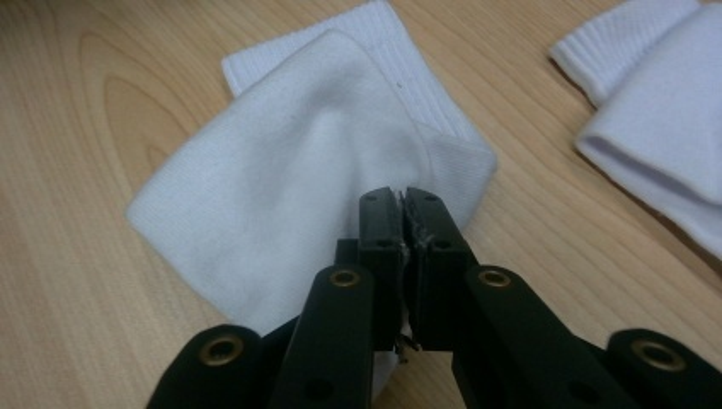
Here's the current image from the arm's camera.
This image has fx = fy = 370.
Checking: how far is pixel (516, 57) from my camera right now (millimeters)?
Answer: 151 millimeters.
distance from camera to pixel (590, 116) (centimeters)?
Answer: 14.0 centimeters.
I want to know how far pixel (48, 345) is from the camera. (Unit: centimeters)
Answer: 10.3 centimeters.
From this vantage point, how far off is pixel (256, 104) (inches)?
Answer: 4.3 inches.
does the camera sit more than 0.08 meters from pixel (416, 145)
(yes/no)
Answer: Yes.
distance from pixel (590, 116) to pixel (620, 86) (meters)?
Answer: 0.014 meters.
